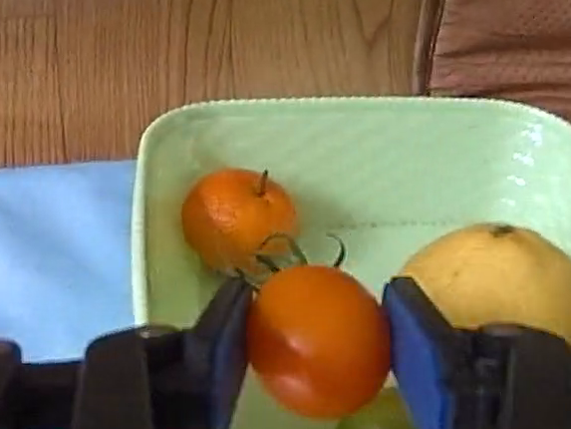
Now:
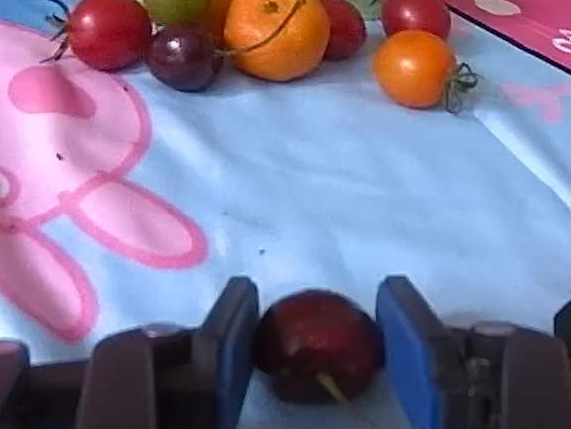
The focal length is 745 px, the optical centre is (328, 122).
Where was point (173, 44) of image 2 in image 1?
out of view
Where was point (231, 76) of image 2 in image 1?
out of view
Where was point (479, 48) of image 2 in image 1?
out of view
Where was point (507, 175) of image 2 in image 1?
out of view
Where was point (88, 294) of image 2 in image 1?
out of view
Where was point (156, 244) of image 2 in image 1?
out of view
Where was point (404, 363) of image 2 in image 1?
on the gripper
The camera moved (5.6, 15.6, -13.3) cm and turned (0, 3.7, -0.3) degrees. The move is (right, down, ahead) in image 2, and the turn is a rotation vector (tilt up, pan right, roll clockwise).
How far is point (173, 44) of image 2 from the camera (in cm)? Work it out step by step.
Match in image 1: out of view, so can't triangulate
Depth ~ 24.4 cm
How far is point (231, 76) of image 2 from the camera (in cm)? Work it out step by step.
Match in image 1: out of view, so can't triangulate
Depth ~ 26.6 cm
